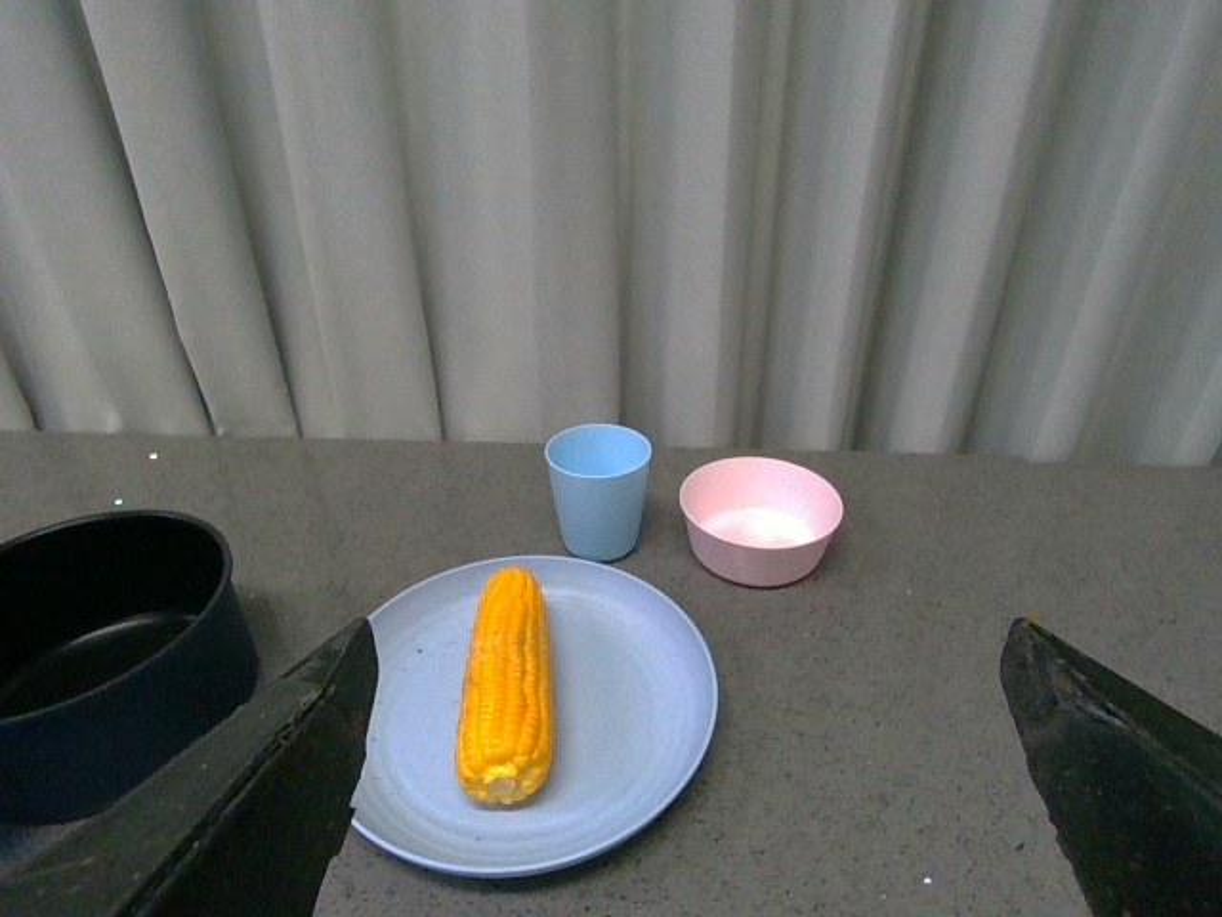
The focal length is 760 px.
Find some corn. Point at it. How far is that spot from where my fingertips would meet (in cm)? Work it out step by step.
Where the fingertips would meet: at (672, 638), depth ≈ 10.0 cm
Corn: at (503, 749), depth ≈ 37.0 cm
Forward = object depth - fingertip depth = 37.0 - 10.0 = 27.0 cm
Right of the fingertips ≈ -6.1 cm
Down from the fingertips ≈ 11.5 cm
Straight-line distance = √(forward² + right² + down²) = √(27.0² + (-6.1)² + 11.5²) = 30.0 cm
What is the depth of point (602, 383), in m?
0.71
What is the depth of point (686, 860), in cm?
36.8
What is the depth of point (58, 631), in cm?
48.1
